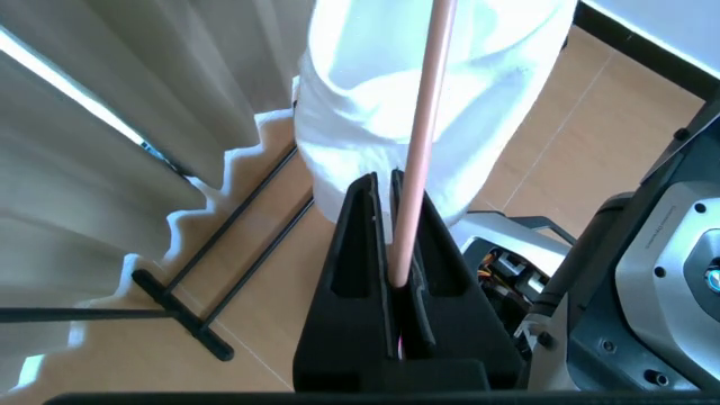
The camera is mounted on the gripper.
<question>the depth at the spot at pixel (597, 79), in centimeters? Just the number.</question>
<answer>131.8</answer>
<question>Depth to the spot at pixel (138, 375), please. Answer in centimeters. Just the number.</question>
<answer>108.3</answer>
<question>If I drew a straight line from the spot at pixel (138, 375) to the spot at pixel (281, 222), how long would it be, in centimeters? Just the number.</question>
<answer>61.7</answer>
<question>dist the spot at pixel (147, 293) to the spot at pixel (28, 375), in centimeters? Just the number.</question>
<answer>42.1</answer>
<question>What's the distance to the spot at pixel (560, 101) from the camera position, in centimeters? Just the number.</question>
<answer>129.2</answer>
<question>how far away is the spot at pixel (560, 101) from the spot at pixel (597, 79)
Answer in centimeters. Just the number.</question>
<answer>17.8</answer>
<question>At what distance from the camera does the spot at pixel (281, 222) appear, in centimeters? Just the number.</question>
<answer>118.9</answer>
